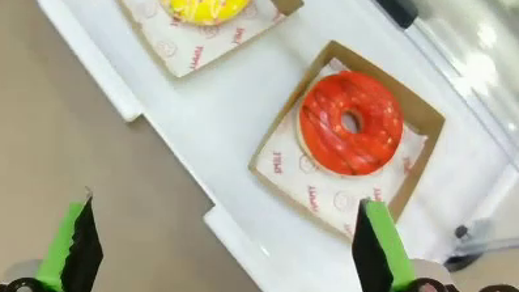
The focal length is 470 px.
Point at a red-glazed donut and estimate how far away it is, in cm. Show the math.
Pixel: (348, 152)
Edges: (351, 71), (351, 174)
Apparent size = 174 - 71 = 103 px
Physical size: about 9.0 cm
Distance from the camera = focal length * physical size / apparent size = 470 * 9.0 / 103 = 41.1 cm
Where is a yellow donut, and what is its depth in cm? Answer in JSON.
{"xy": [199, 4], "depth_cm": 41.6}
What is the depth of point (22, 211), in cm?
37.8
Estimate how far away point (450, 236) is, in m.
0.389
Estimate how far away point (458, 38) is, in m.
0.252
